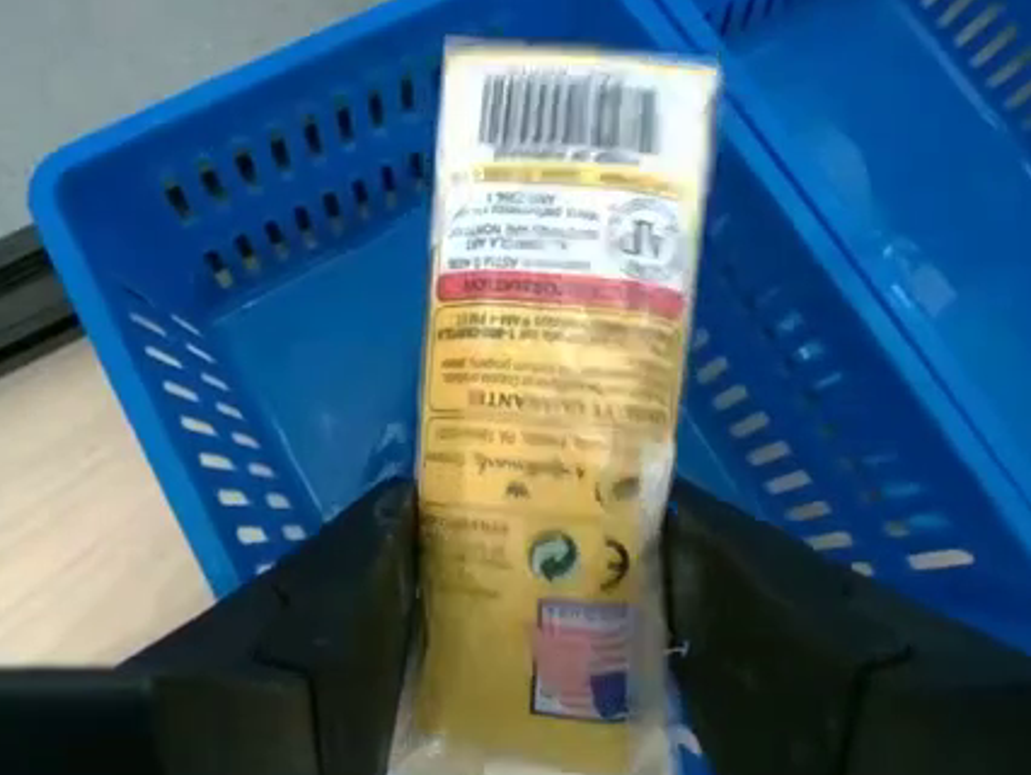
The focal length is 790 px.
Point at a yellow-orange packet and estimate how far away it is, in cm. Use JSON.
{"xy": [555, 357], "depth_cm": 8.8}
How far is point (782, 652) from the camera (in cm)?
6.9
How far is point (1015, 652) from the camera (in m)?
0.060
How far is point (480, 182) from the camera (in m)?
0.089
